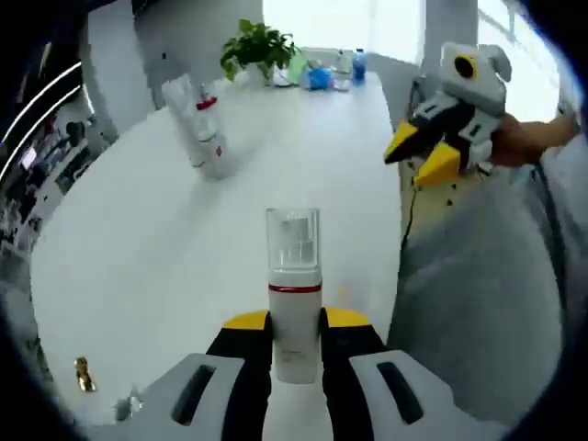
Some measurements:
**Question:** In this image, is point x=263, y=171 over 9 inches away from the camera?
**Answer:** yes

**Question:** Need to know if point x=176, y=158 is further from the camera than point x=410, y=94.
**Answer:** no

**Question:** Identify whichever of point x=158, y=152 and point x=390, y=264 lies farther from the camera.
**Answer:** point x=158, y=152

